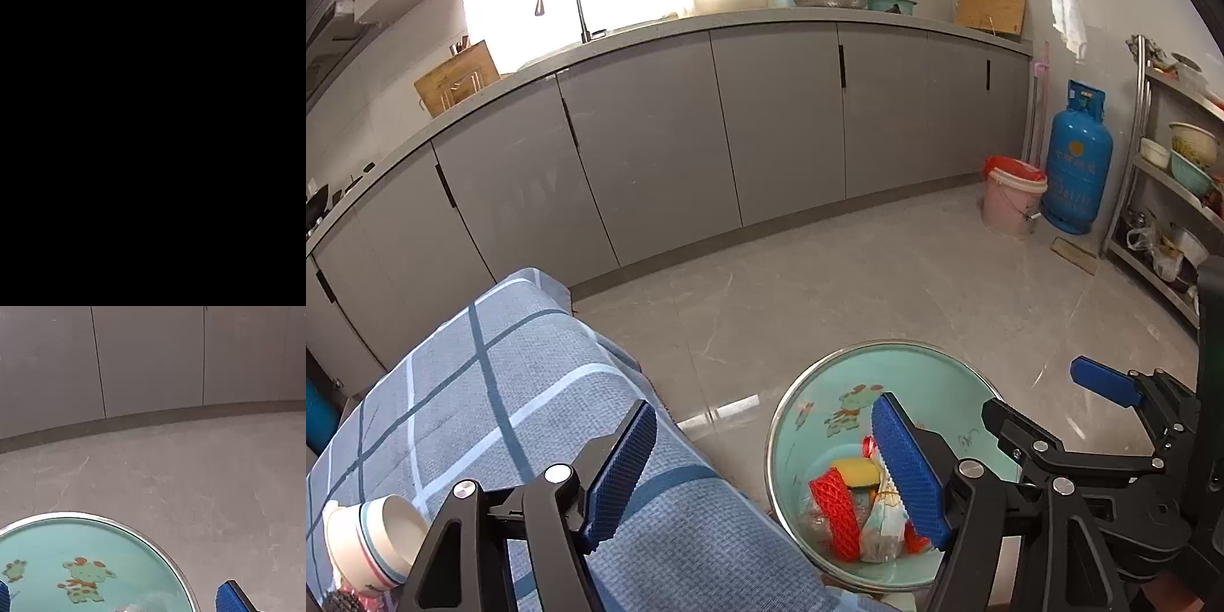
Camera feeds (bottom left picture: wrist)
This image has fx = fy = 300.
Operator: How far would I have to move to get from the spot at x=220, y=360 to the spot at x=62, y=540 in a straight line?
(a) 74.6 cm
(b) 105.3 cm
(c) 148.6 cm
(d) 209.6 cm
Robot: b
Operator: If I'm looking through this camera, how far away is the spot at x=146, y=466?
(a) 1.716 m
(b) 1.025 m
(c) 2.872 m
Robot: b
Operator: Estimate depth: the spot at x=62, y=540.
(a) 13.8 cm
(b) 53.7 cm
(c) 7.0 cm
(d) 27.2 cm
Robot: d
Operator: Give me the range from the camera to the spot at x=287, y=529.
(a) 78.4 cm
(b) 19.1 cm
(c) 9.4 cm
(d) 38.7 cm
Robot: a
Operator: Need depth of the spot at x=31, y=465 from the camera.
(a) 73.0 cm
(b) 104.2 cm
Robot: b
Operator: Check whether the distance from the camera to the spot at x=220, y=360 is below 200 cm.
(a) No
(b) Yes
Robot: b
